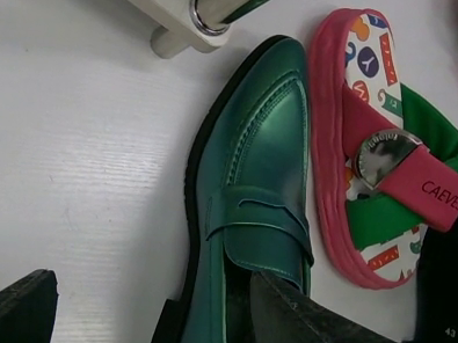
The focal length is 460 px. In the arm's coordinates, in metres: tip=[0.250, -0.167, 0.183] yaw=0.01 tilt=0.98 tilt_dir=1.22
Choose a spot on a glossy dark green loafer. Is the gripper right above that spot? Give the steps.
Glossy dark green loafer: pixel (245, 176)
Spot straight below the gripper: (42, 253)
Offset right in the image ≈ 0.122 m
Offset up in the image ≈ 0.050 m
Image right, in the arm's axes = (cos(yaw), sin(yaw)) = (cos(0.01), sin(0.01)) = (1.000, 0.010)
Image up, in the arm's axes = (-sin(yaw), cos(yaw)) = (-0.010, 1.000)
Move = offset right * image right + offset up * image up = 0.122 * (1.000, 0.010) + 0.050 * (-0.010, 1.000) = (0.121, 0.051) m
Target = tip + move = (0.250, -0.167) + (0.121, 0.051) = (0.371, -0.116) m
Distance to move = sqrt(0.121^2 + 0.051^2) = 0.131 m
Lined up (within 0.02 m)? 0.131 >= 0.02, so no
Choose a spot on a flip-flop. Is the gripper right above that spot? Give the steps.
Flip-flop: pixel (390, 158)
Spot straight below the gripper: (42, 253)
Offset right in the image ≈ 0.254 m
Offset up in the image ≈ 0.069 m
Image right, in the arm's axes = (cos(yaw), sin(yaw)) = (cos(0.01), sin(0.01)) = (1.000, 0.010)
Image up, in the arm's axes = (-sin(yaw), cos(yaw)) = (-0.010, 1.000)
Move = offset right * image right + offset up * image up = 0.254 * (1.000, 0.010) + 0.069 * (-0.010, 1.000) = (0.253, 0.072) m
Target = tip + move = (0.250, -0.167) + (0.253, 0.072) = (0.503, -0.095) m
Distance to move = sqrt(0.253^2 + 0.072^2) = 0.263 m
Lined up (within 0.02 m)? 0.263 >= 0.02, so no
